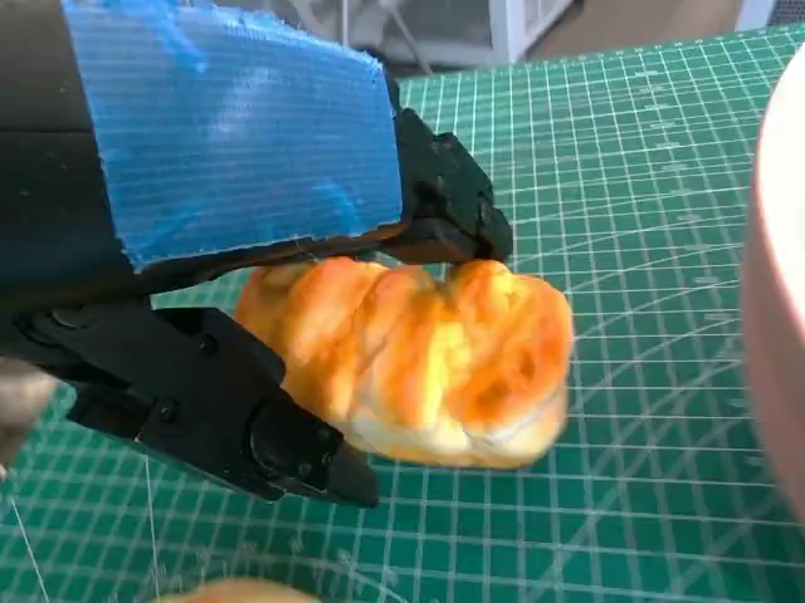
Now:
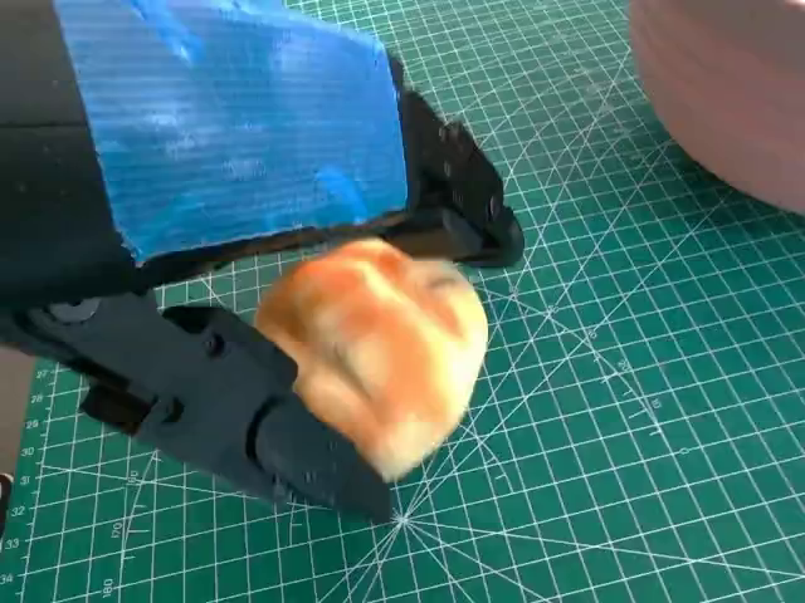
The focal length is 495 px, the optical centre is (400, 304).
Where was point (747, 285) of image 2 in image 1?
out of view
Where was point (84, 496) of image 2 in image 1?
out of view
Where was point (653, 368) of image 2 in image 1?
out of view
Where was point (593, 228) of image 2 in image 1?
[645, 578]
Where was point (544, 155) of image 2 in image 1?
[608, 418]
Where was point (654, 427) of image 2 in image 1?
out of view
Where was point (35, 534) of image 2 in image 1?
out of view
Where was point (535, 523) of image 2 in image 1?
out of view
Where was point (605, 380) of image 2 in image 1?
out of view
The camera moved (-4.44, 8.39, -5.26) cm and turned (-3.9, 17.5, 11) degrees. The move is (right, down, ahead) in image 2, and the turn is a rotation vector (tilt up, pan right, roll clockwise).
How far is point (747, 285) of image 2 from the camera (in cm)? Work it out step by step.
Match in image 1: out of view, so can't triangulate
Depth by eye ≈ 18.1 cm
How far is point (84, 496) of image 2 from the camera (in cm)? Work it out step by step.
Match in image 1: out of view, so can't triangulate
Depth by eye ≈ 16.0 cm
